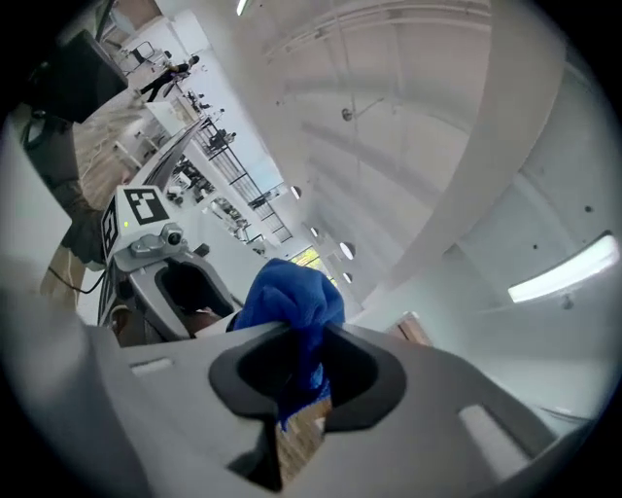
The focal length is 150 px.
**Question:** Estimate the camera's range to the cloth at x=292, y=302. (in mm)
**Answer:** 94

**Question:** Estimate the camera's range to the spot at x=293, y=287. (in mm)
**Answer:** 99

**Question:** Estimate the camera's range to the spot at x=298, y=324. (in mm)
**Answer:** 92

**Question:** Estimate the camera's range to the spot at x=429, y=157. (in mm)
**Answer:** 1483

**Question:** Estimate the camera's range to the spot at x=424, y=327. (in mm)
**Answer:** 1877

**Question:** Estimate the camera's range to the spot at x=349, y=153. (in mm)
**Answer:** 2772

